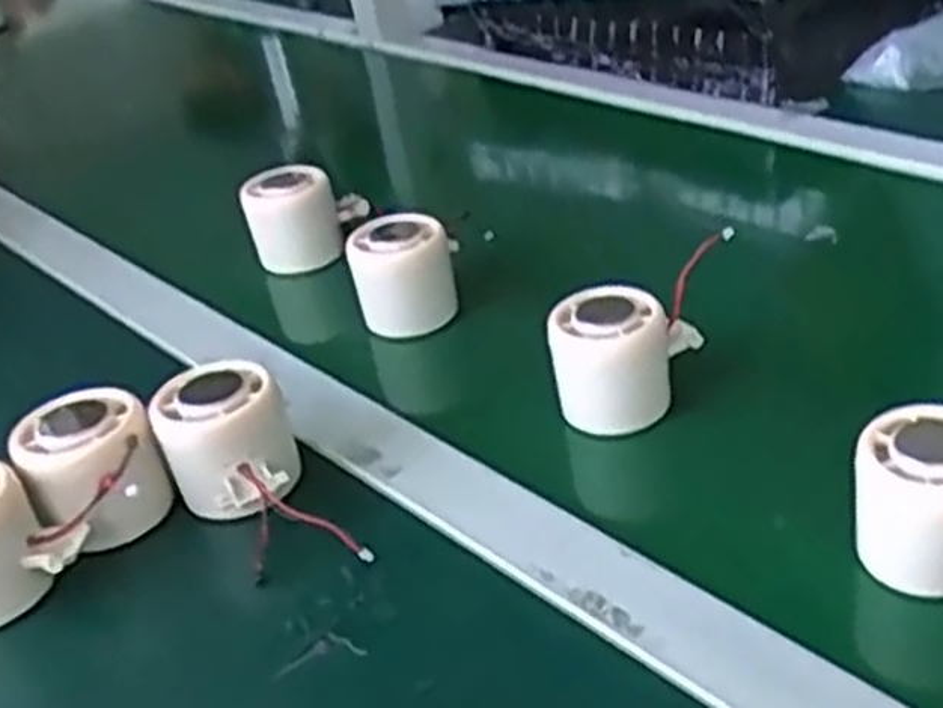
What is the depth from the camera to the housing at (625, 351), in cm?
54.4
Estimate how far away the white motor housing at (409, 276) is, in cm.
63.4
